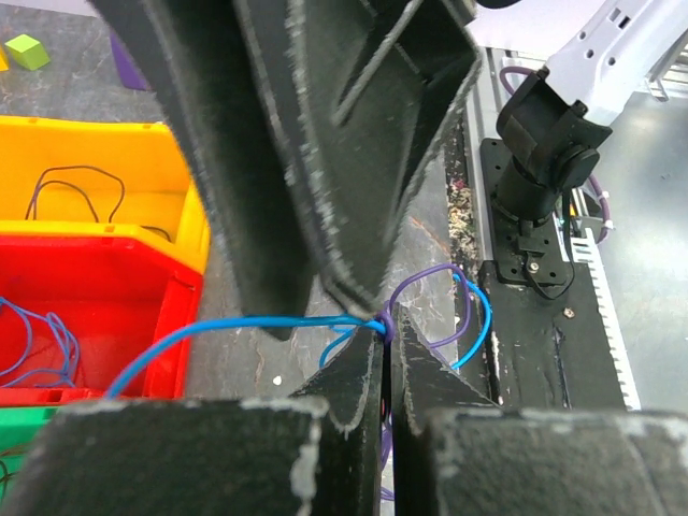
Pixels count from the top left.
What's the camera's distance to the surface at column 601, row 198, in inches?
19.7 in
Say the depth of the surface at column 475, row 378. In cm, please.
39.3 cm
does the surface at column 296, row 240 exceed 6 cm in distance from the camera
Yes
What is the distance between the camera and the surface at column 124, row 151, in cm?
43.3 cm
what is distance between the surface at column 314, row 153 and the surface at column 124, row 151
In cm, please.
40.4 cm
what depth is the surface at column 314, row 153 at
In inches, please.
3.3 in
